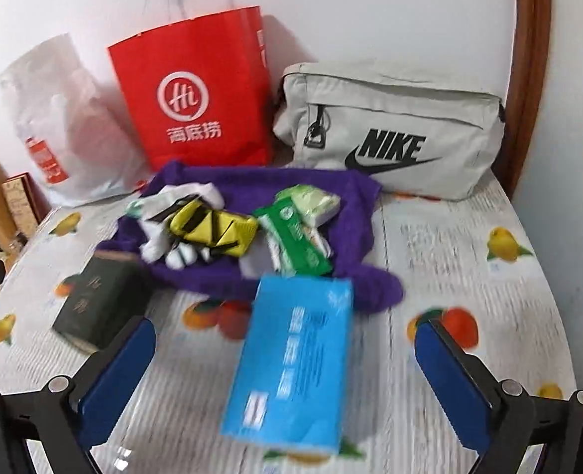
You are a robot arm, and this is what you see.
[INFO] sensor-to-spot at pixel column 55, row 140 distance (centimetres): 37
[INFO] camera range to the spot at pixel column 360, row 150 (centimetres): 41
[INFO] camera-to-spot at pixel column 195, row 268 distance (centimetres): 37
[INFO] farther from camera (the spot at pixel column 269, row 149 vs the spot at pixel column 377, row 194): spot at pixel column 269, row 149
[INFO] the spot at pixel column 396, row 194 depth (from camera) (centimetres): 45
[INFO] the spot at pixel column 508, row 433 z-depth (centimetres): 5
